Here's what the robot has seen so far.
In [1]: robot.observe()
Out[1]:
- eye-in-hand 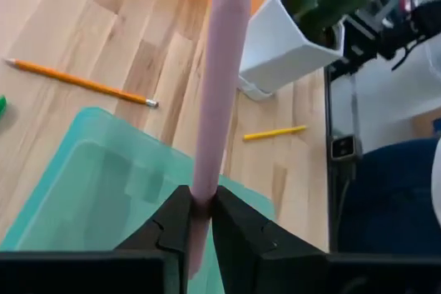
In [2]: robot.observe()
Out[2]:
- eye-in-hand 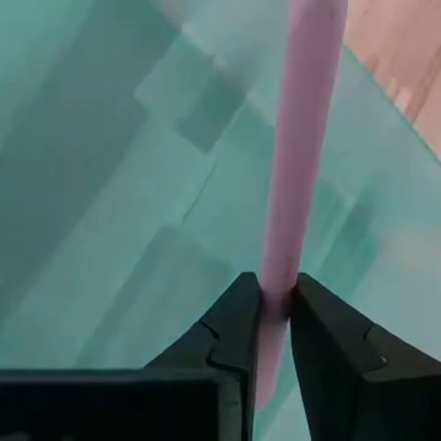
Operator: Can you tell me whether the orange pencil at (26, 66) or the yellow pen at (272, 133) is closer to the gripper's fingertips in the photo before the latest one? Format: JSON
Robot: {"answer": "orange pencil"}
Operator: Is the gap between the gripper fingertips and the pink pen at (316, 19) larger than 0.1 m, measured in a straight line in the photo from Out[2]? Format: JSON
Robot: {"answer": false}
